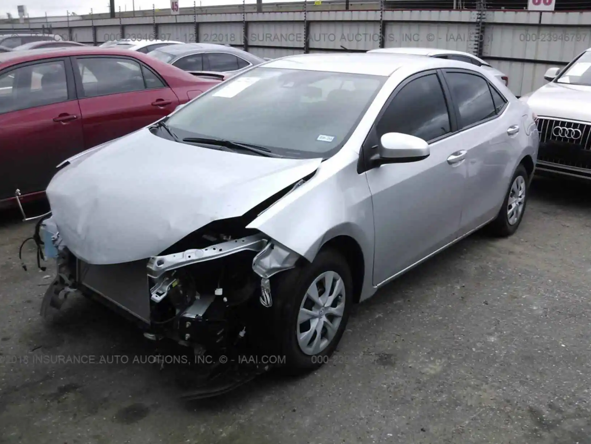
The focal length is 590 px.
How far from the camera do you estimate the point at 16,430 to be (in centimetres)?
287

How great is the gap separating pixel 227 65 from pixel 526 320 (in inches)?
343

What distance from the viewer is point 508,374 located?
3.39 m

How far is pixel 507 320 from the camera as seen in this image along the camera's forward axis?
4014mm

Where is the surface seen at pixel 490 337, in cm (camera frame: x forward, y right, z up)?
(380, 126, -74)

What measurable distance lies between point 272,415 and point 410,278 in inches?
78.7

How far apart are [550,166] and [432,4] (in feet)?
103

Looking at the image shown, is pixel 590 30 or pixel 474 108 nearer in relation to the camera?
pixel 474 108

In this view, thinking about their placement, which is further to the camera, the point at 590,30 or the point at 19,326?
the point at 590,30

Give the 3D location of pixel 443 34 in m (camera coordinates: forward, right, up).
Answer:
(15.75, 3.92, 4.96)

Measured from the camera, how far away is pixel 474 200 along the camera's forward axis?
457 centimetres

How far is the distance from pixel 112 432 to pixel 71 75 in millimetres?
4134

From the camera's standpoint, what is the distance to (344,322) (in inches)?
137

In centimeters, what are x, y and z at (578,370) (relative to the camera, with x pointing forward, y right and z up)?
(345, 166, -87)

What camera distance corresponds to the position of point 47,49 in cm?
606

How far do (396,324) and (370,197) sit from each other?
0.99 metres

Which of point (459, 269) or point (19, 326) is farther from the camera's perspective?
point (459, 269)

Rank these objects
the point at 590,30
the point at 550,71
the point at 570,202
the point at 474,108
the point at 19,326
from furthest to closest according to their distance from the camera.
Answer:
the point at 590,30 → the point at 550,71 → the point at 570,202 → the point at 474,108 → the point at 19,326

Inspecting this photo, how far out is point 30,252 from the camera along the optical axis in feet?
16.6

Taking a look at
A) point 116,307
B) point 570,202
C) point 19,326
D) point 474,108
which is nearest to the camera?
point 116,307

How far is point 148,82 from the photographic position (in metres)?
6.50

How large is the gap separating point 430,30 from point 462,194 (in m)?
12.9

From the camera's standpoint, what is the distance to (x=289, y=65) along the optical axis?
4430mm
